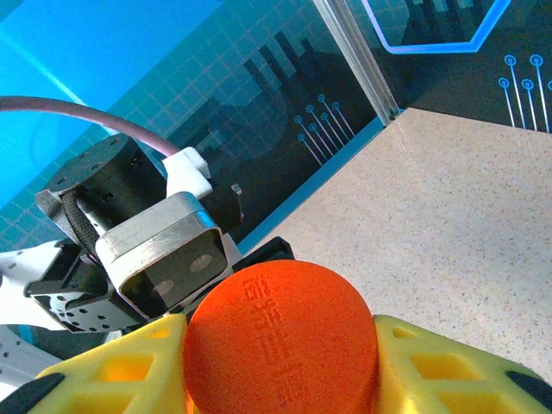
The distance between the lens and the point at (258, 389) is 7.1 cm.
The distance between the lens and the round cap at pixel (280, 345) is 7.7 cm.
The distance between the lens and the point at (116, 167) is 18.7 cm.
